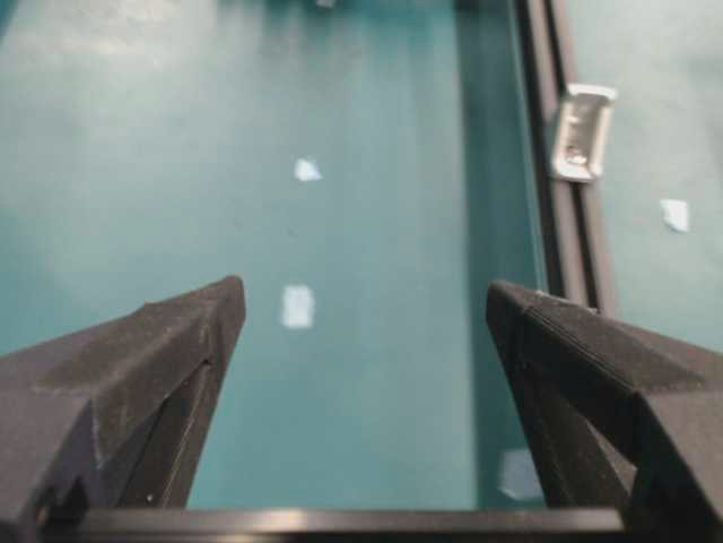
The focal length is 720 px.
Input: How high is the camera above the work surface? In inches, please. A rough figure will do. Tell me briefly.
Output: It's 10 inches up.
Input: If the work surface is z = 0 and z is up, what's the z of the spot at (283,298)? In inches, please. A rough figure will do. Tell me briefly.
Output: Its height is 0 inches.
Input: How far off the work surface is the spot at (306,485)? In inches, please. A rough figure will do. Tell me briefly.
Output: Its height is 0 inches.
